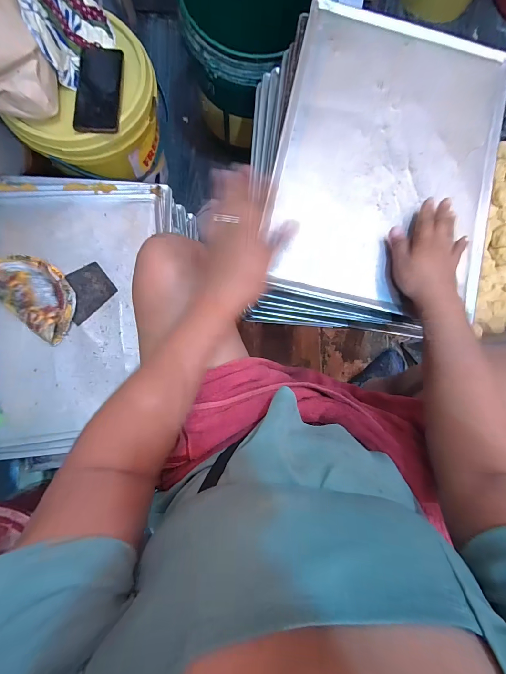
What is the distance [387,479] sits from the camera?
35.0cm

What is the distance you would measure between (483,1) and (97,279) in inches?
56.38

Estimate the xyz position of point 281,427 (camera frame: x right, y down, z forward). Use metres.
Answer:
(0.034, 0.106, 0.353)

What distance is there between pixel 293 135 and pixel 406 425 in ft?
1.49

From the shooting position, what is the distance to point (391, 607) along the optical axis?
0.559ft

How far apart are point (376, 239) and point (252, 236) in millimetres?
226

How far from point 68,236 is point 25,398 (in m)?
0.31

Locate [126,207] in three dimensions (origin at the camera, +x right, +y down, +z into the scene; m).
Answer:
(-0.248, -0.254, 0.600)

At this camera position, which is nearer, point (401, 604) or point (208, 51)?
point (401, 604)

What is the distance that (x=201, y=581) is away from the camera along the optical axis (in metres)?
0.18

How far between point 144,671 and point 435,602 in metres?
0.16

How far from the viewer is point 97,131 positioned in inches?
21.27

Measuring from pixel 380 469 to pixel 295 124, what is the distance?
487mm

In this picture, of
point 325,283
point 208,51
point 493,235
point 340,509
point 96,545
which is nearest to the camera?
point 96,545

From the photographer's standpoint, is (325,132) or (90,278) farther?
(90,278)

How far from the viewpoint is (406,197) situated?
45.4cm

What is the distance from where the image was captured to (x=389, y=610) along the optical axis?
0.17 m

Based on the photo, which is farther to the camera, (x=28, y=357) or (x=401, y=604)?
(x=28, y=357)

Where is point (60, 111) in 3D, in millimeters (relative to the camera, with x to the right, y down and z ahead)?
(-344, -406, 553)

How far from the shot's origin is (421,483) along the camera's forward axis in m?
0.39

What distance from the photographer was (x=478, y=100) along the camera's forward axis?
474mm

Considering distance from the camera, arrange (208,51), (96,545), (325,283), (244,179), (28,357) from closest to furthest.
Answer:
(96,545) < (244,179) < (325,283) < (28,357) < (208,51)

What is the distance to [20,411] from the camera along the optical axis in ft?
1.76
